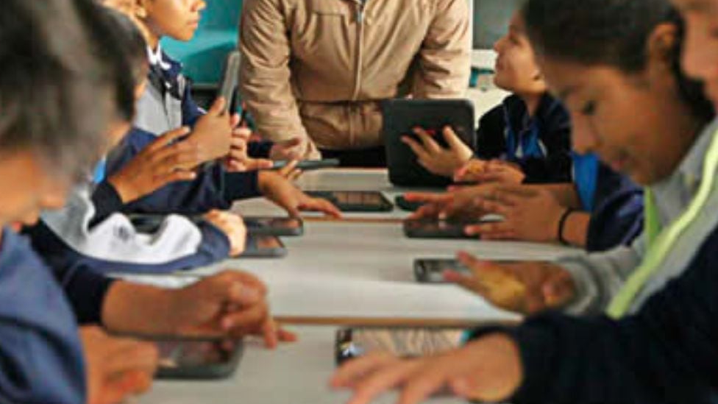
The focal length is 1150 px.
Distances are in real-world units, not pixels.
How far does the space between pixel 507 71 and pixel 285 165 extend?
21.3 inches

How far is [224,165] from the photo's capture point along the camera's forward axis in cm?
216

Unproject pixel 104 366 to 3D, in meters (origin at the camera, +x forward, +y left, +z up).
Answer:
(0.91, 0.20, -0.13)

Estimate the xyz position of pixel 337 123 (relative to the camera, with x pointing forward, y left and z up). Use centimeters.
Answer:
(298, 6, 20)

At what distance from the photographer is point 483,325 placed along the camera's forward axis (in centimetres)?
98

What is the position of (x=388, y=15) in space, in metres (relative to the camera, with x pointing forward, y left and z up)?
(2.90, -0.07, 0.47)

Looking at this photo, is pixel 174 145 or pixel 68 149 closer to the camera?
pixel 68 149

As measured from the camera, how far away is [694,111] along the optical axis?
1150 mm

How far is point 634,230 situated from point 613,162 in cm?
25

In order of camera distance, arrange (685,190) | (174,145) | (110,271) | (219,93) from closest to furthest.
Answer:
1. (685,190)
2. (110,271)
3. (174,145)
4. (219,93)

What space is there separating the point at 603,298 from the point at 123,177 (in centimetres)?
77

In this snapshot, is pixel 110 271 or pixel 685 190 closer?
pixel 685 190

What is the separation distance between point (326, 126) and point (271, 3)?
35cm

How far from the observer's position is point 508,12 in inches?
156

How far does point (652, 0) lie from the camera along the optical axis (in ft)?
3.72

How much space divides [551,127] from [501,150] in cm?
48

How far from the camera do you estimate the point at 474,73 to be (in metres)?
3.90

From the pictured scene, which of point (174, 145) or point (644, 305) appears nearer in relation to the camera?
point (644, 305)

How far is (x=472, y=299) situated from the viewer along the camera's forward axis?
1237 mm

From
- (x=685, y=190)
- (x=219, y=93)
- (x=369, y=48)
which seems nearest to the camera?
(x=685, y=190)

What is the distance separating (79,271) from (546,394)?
0.53 meters

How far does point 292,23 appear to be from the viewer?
9.59 feet

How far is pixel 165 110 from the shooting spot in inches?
87.5
